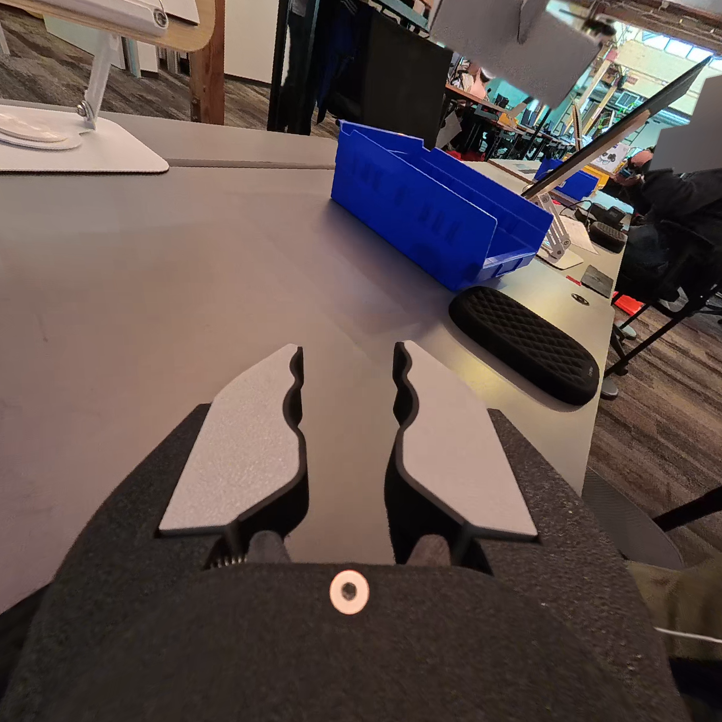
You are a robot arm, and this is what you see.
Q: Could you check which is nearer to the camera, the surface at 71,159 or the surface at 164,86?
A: the surface at 71,159
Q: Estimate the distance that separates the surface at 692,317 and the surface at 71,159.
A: approximately 4.903m
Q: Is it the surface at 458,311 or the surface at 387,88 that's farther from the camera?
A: the surface at 387,88
